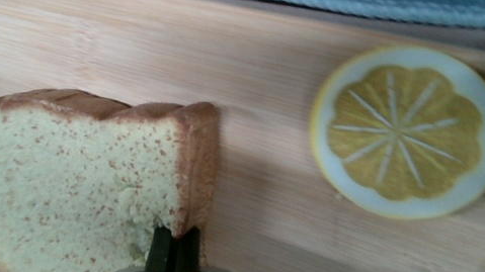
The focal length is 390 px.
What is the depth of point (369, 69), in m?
0.129
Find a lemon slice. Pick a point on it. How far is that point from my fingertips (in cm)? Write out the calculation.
Where the fingertips would meet: pixel (177, 248), depth ≈ 16.4 cm
Lemon slice: pixel (409, 124), depth ≈ 12.8 cm
Forward = object depth - fingertip depth = 12.8 - 16.4 = -3.6 cm
Right of the fingertips ≈ 7.8 cm
Down from the fingertips ≈ -5.3 cm
Distance = sqrt(forward^2 + right^2 + down^2) = sqrt((-3.6)^2 + 7.8^2 + (-5.3)^2) = 10.1 cm
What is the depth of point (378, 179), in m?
0.135
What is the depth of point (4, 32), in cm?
19.7
